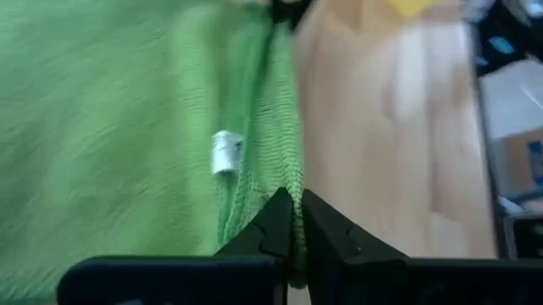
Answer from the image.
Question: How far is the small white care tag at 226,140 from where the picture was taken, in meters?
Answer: 0.118 m

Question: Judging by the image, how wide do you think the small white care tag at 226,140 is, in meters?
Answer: 0.012 m

